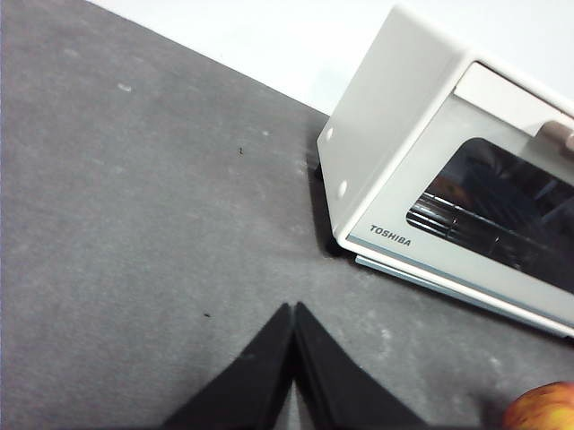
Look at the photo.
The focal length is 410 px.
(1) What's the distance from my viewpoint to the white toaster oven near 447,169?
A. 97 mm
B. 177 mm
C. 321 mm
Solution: C. 321 mm
